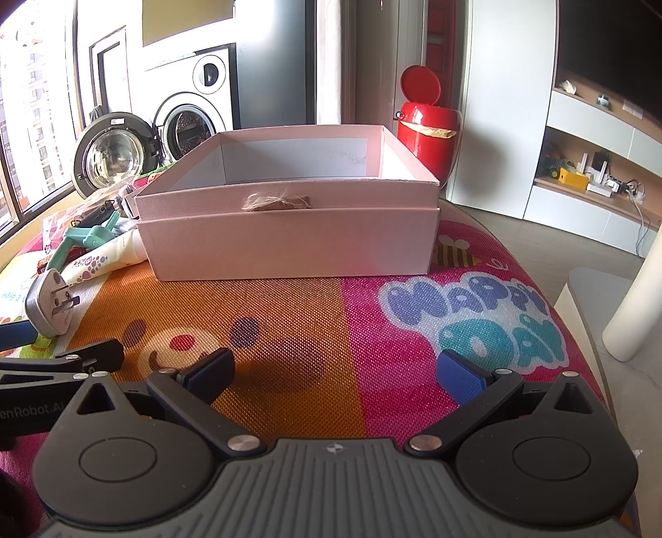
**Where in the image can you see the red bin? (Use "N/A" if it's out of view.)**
(428,133)

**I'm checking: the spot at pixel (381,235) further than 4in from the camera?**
Yes

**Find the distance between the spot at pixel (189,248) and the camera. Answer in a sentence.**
I'd estimate 7.5in.

